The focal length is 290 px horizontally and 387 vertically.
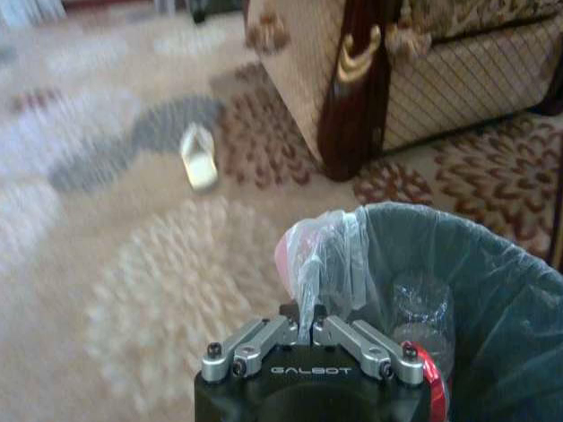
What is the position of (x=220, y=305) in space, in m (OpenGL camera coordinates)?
(-0.133, -0.154, -0.631)

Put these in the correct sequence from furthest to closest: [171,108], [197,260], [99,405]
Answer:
[171,108]
[197,260]
[99,405]

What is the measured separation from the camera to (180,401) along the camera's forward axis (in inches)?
20.51

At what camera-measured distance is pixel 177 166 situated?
3.157 ft

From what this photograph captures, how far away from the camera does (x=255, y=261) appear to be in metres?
0.697

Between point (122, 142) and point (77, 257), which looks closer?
point (77, 257)

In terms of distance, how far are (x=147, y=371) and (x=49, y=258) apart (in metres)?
0.404

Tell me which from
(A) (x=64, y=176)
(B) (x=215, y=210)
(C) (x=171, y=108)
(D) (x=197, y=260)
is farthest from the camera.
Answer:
(C) (x=171, y=108)

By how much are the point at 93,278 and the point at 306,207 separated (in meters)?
0.546

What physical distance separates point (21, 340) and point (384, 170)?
93.4 cm

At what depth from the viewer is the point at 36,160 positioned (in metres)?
1.012

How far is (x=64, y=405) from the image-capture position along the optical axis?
1.735 ft

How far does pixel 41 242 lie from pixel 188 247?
40.1 cm

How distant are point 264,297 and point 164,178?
1.608 feet

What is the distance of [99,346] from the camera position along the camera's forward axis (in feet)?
1.949

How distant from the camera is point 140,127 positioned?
1120 millimetres

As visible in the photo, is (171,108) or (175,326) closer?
(175,326)

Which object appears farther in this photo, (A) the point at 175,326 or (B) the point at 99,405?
(A) the point at 175,326

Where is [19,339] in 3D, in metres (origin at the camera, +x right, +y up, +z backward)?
(-0.548, -0.201, -0.613)

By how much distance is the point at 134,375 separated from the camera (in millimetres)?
553

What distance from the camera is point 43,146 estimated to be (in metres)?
1.065

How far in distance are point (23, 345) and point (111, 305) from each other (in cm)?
16.7

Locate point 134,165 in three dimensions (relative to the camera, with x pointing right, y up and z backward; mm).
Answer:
(-485, 114, -970)
